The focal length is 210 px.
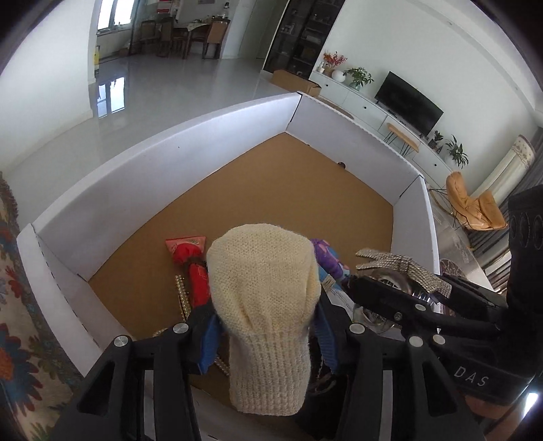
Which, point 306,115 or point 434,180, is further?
point 434,180

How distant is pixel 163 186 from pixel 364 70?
10.067ft

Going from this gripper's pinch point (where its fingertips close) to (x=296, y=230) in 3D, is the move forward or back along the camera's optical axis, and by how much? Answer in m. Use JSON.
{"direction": "forward", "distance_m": 0.115}

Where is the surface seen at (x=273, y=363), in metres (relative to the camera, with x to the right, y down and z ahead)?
(0.003, 0.053, 0.075)

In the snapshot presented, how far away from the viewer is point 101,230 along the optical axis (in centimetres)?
13.3

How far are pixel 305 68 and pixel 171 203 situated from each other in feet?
10.439

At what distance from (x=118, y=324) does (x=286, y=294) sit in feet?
0.479

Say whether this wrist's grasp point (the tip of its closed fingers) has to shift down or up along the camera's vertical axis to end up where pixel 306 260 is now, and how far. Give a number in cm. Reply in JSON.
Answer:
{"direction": "up", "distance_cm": 2.4}

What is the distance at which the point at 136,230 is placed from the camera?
18.1 cm

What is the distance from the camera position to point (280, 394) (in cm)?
7.2

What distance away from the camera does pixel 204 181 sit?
244mm

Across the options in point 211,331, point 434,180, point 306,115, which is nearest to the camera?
point 211,331

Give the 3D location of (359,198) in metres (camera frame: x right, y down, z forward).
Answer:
(0.158, -0.063, 0.330)

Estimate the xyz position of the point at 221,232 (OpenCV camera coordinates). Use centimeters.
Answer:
(-4.6, -0.3, 21.3)

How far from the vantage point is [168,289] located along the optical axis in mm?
163

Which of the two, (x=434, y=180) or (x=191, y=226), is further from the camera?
(x=434, y=180)

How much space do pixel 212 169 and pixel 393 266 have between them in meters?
0.226

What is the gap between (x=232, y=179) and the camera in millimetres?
261

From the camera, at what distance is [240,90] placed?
6.293ft

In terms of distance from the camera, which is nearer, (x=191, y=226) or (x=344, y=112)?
(x=191, y=226)

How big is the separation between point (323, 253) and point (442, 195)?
8.322 feet

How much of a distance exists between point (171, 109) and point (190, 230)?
68.19 inches

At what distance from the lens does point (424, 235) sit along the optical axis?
8.16 inches

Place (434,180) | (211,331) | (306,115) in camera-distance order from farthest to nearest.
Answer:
(434,180) > (306,115) > (211,331)

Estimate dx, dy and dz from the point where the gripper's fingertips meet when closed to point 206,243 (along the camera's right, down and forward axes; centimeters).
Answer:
(-5.8, -2.7, 7.0)

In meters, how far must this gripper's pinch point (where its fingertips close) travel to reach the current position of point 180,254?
0.081

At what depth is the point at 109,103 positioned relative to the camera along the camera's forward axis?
1.244 metres
